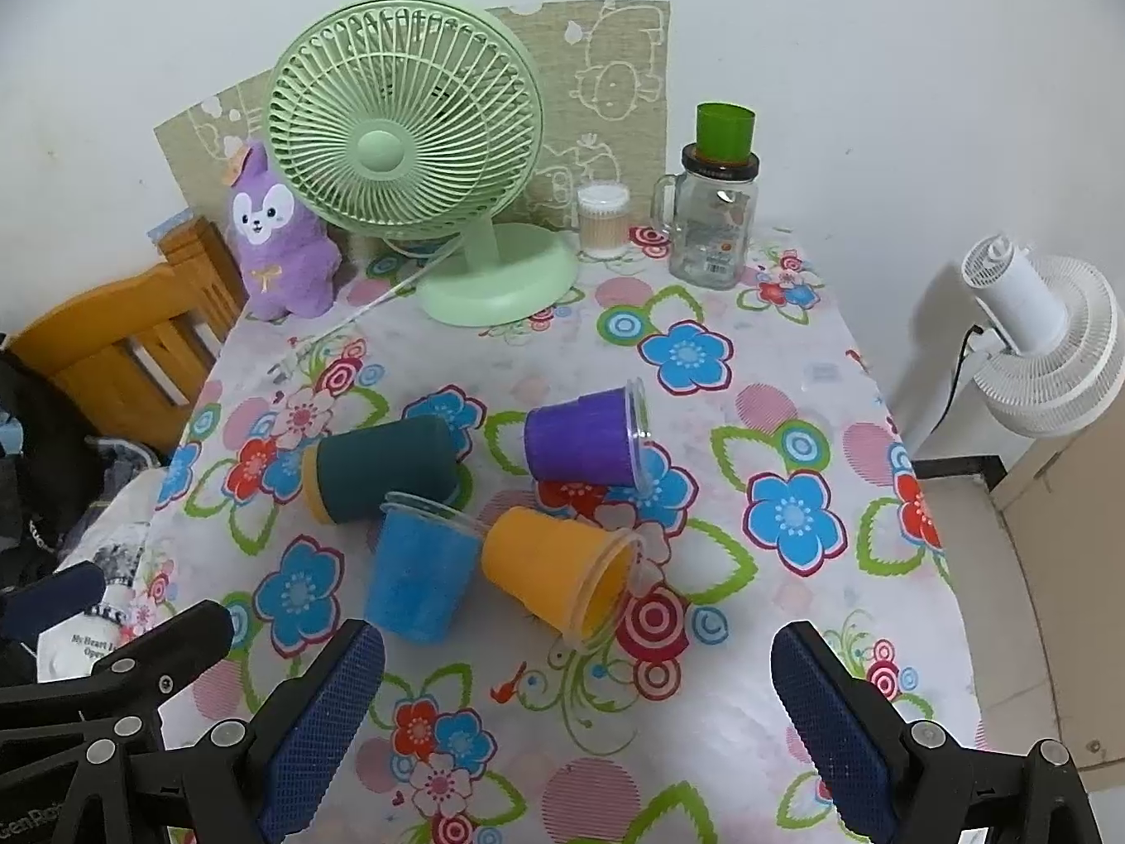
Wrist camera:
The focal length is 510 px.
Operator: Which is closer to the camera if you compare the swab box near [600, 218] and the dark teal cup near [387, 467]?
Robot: The dark teal cup
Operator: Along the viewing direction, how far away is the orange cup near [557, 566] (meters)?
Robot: 0.282 meters
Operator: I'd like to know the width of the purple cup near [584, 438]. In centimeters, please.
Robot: 7.6 centimeters
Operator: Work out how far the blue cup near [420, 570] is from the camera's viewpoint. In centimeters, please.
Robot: 28.7 centimeters
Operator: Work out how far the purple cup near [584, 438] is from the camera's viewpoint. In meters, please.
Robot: 0.331 meters
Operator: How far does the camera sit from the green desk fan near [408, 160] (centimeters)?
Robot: 28.9 centimeters
